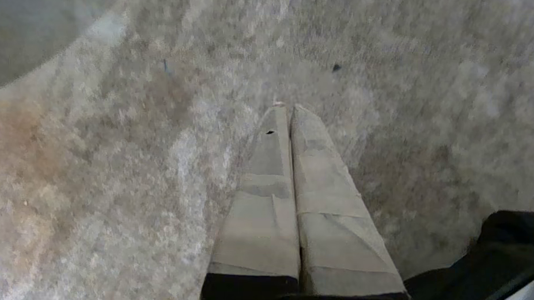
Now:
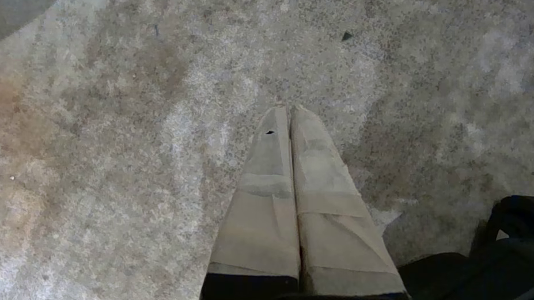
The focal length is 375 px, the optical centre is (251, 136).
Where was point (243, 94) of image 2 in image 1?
[243, 121]
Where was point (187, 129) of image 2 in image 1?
[192, 154]
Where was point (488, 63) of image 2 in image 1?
[465, 89]
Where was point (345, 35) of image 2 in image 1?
[335, 67]
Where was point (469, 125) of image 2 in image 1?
[453, 147]
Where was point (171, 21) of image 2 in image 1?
[179, 56]
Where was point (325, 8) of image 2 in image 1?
[316, 44]
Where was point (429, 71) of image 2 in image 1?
[412, 98]
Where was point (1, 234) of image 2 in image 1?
[10, 259]
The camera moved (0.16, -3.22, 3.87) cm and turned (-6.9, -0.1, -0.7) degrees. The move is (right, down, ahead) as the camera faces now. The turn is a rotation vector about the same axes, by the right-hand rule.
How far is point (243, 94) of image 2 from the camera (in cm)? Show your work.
Same point in image 1: (243, 121)
Lens distortion: small
Without the rotation = (243, 121) rotated by (6.9, 0.1, 0.7) degrees = (244, 75)
Shift in y = 75 - 94 = -19 px
Pixels from centre = 75 - 136 = -61 px
Depth = (focal length * move down - pixels from centre * move ahead) / shift = (375 * (-3.22) - (-61) * 3.87) / (-19) = (-1207.5 - (-236.07)) / (-19) = -971.43 / (-19) = 51.1 cm
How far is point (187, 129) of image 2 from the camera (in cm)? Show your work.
Same point in image 1: (192, 154)
Lens distortion: small
Without the rotation = (192, 154) rotated by (6.9, 0.1, 0.7) degrees = (193, 108)
Shift in y = 108 - 129 = -21 px
Pixels from centre = 108 - 136 = -28 px
Depth = (focal length * move down - pixels from centre * move ahead) / shift = (375 * (-3.22) - (-28) * 3.87) / (-21) = (-1207.5 - (-108.36)) / (-21) = -1099.14 / (-21) = 52.3 cm
